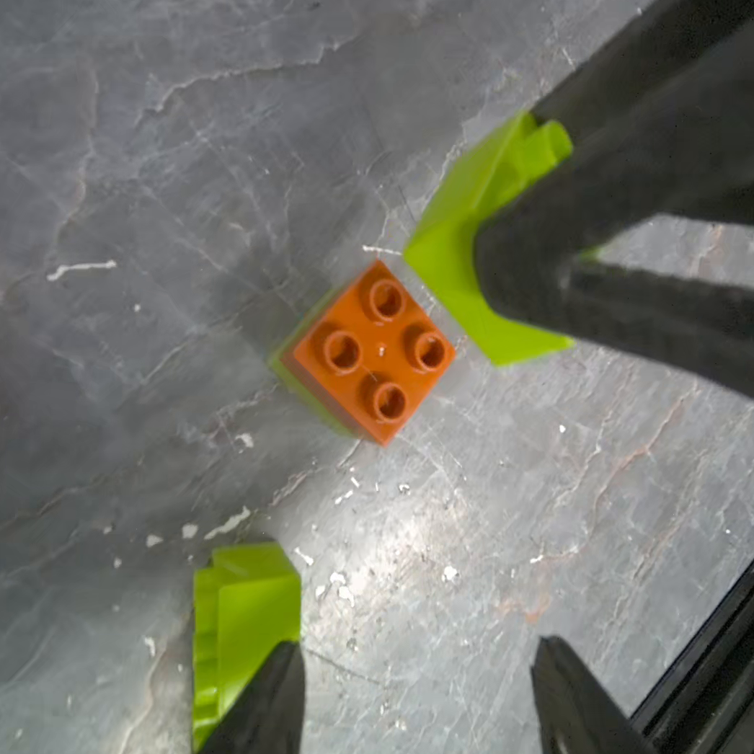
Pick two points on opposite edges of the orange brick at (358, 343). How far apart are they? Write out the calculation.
Physical size: about 3.2 cm
Opposite edges: (322, 310), (421, 402)
Apparent size = sqrt((421 - 322)^2 + (402 - 310)^2) = 135 px
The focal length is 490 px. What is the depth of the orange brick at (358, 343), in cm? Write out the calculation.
Distance from the camera = focal length * physical size / apparent size = 490 * 3.2 / 135 = 11.6 cm
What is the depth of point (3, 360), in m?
0.117
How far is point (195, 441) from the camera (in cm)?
13.7
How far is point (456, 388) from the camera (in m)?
0.174
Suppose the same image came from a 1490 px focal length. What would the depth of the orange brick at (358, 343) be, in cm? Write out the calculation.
Distance from the camera = focal length * physical size / apparent size = 1490 * 3.2 / 135 = 35.3 cm
